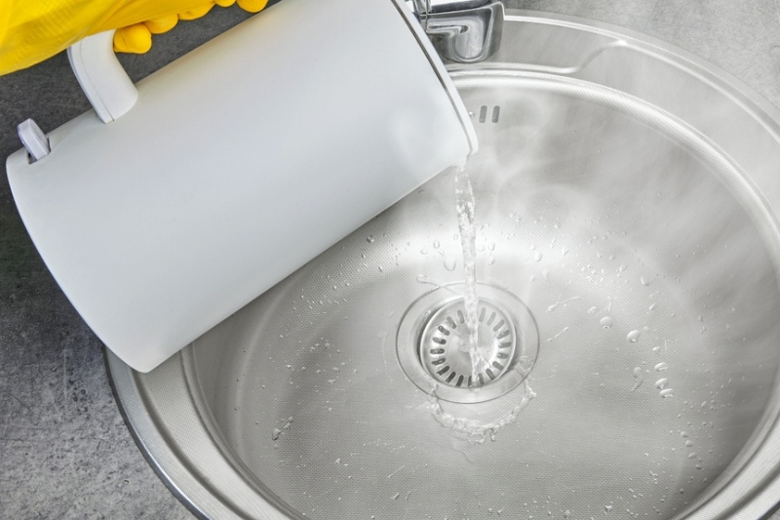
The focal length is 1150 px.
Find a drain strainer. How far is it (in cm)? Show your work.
Pixel: (450, 343)
Endpoints: (396, 344), (538, 342)
Apparent size = sqrt((538 - 396)^2 + (344 - 342)^2) = 142 px
Physical size: about 11.3 cm
Depth = focal length * physical size / apparent size = 1150 * 11.3 / 142 = 91.5 cm
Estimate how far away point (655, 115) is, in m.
0.898
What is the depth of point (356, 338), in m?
0.909
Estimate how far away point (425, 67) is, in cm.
74.4
